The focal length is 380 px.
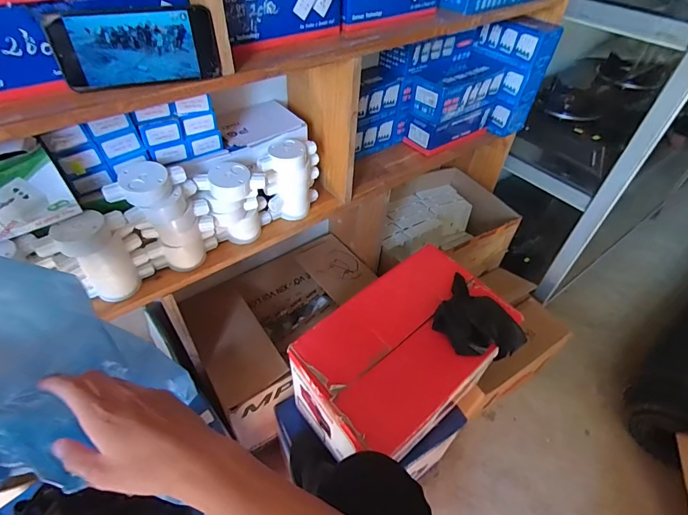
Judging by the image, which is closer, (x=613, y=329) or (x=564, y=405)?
(x=564, y=405)

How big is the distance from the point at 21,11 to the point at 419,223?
0.984m

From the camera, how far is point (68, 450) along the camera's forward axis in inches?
12.99

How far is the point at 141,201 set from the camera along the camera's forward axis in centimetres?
54.8

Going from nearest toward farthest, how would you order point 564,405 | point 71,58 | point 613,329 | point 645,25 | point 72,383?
point 72,383 → point 71,58 → point 645,25 → point 564,405 → point 613,329

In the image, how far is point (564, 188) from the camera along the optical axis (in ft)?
3.620

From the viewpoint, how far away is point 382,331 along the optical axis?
686mm

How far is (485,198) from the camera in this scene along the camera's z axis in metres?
1.227

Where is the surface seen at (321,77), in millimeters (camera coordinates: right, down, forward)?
(-38, -309, 653)

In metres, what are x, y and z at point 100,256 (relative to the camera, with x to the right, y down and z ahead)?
(-0.339, -0.001, 0.526)

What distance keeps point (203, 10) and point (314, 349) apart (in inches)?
19.50

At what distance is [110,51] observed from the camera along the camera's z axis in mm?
411

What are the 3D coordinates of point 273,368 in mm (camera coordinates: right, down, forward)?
(-151, 238, 817)

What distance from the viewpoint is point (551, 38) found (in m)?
0.868

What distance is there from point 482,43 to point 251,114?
0.616 m

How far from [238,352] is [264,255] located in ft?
0.890

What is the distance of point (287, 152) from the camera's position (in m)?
0.659

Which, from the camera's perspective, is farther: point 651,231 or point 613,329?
point 651,231

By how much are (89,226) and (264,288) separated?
53.4 centimetres

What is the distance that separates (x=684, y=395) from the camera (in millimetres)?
1164

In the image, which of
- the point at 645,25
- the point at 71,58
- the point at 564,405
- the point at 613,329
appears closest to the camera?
the point at 71,58

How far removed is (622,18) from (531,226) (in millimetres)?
733

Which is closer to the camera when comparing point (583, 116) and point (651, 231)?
point (583, 116)
